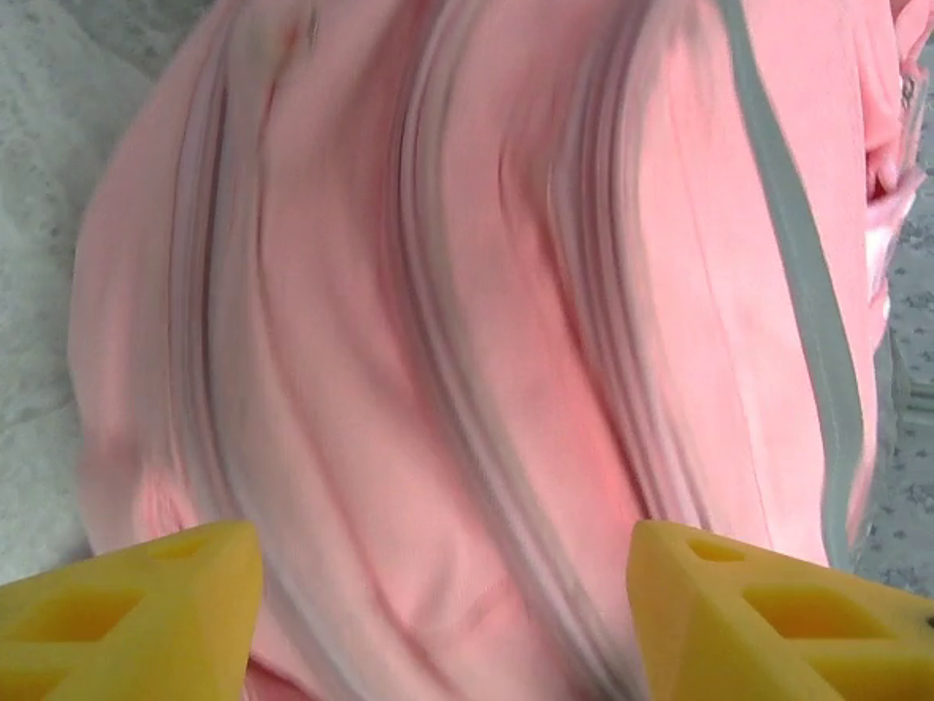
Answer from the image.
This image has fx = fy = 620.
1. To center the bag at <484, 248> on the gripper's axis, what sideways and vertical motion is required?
It's 0.8 cm right and 3.1 cm up in the gripper's frame.
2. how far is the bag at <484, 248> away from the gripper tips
That's about 5.9 cm.
